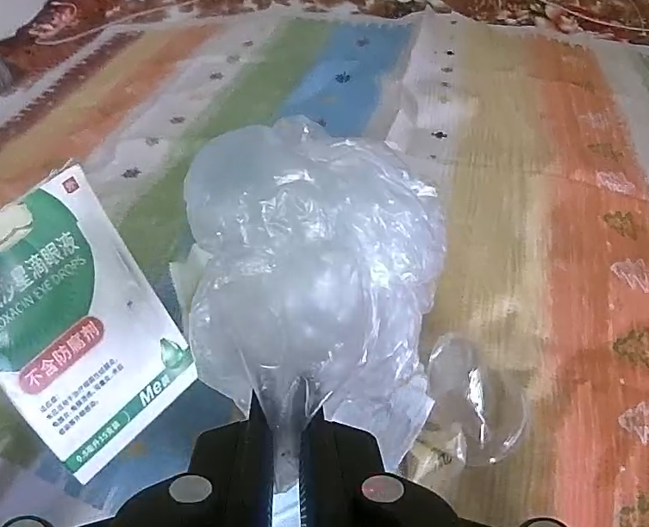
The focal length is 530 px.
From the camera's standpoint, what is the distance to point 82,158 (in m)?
0.607

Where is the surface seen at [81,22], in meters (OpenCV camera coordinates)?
(-0.553, -0.561, 1.042)

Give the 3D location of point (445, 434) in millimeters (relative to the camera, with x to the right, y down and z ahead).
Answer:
(67, 93, 275)

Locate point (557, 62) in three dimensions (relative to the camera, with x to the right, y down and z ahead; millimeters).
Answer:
(344, -290, 682)

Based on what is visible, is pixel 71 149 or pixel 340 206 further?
pixel 71 149

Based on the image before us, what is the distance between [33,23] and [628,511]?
1437 millimetres

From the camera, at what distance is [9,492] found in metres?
0.294

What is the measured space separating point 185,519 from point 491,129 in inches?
21.86

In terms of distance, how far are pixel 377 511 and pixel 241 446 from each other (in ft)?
0.094

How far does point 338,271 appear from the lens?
0.382 feet

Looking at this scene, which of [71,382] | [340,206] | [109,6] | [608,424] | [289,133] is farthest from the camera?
[109,6]

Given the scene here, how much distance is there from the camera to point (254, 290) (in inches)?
4.51

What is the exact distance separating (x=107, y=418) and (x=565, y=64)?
748 millimetres

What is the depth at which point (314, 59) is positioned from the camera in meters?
0.728

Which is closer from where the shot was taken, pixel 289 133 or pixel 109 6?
pixel 289 133

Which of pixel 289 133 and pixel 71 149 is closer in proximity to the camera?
pixel 289 133

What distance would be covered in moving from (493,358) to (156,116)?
1.739 feet

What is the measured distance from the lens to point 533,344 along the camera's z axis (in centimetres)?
35.7

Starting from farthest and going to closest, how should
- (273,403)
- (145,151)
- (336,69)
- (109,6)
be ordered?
1. (109,6)
2. (336,69)
3. (145,151)
4. (273,403)

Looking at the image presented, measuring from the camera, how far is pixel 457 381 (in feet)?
0.938

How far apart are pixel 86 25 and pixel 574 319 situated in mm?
1141

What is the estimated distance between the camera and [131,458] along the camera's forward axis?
31.6 cm

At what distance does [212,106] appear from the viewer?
2.172 feet
